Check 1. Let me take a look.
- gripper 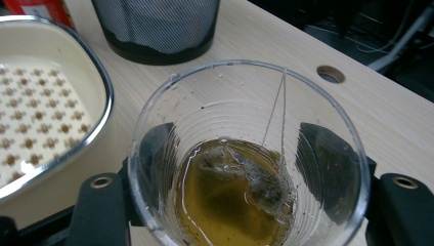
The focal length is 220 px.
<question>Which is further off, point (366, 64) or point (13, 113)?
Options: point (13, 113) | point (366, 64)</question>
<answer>point (366, 64)</answer>
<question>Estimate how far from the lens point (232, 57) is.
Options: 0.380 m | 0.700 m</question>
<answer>0.380 m</answer>
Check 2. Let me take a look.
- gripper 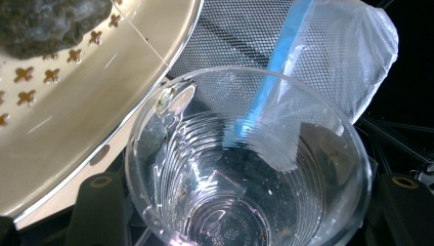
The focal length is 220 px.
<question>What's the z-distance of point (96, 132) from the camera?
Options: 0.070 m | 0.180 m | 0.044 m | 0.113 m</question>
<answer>0.113 m</answer>
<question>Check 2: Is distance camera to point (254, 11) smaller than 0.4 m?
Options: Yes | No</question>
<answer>Yes</answer>
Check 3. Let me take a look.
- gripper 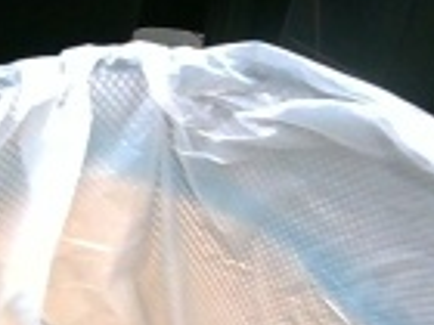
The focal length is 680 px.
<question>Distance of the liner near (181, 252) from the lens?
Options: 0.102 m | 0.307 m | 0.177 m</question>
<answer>0.307 m</answer>
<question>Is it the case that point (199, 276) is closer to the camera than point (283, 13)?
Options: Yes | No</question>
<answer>Yes</answer>
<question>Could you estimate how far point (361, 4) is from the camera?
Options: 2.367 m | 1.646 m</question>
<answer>1.646 m</answer>
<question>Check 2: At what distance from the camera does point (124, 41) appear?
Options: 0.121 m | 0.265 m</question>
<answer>0.121 m</answer>
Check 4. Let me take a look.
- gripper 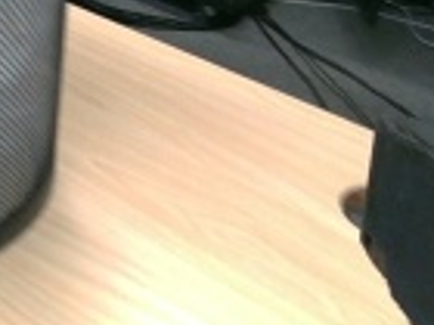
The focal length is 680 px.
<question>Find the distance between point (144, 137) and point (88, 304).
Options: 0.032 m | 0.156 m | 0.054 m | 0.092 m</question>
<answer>0.156 m</answer>
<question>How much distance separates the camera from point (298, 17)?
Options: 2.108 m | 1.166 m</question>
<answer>2.108 m</answer>
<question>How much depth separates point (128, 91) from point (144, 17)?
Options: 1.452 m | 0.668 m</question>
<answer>1.452 m</answer>
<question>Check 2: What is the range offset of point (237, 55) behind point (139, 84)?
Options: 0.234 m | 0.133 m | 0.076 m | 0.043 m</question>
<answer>0.133 m</answer>
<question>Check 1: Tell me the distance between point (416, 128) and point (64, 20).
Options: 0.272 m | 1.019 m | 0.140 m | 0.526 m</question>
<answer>0.526 m</answer>
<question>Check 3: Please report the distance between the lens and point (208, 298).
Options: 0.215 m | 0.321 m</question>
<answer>0.321 m</answer>
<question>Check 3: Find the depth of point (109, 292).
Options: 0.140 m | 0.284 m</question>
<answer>0.284 m</answer>
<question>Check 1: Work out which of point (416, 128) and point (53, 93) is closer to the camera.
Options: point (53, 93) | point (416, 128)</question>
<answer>point (53, 93)</answer>
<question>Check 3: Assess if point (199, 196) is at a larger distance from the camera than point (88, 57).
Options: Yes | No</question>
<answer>Yes</answer>
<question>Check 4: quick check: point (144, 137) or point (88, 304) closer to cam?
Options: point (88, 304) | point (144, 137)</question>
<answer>point (88, 304)</answer>
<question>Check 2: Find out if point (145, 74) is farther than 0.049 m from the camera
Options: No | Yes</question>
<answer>Yes</answer>
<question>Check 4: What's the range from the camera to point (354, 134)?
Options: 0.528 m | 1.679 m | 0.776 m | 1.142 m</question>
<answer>0.528 m</answer>
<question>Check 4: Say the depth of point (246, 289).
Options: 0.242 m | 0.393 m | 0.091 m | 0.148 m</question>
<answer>0.393 m</answer>
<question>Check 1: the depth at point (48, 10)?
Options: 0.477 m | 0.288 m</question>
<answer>0.288 m</answer>
